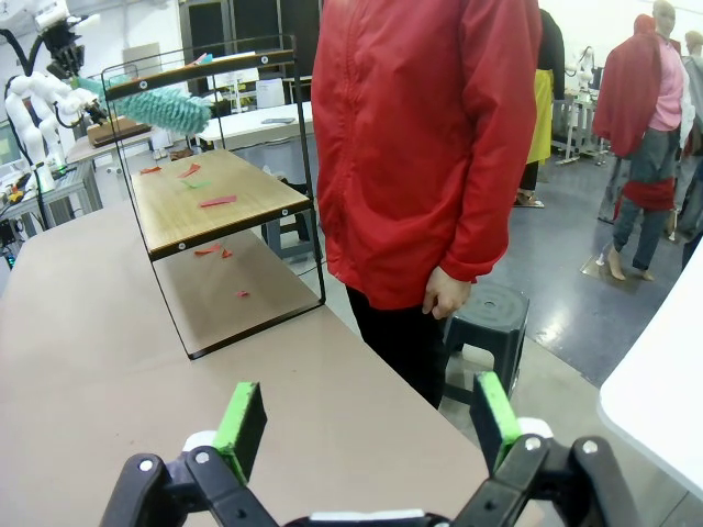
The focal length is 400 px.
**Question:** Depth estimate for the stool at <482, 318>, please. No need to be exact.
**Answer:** 121 centimetres

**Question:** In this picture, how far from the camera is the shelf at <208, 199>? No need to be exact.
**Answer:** 51 centimetres

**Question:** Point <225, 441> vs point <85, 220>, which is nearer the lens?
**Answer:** Point <225, 441>

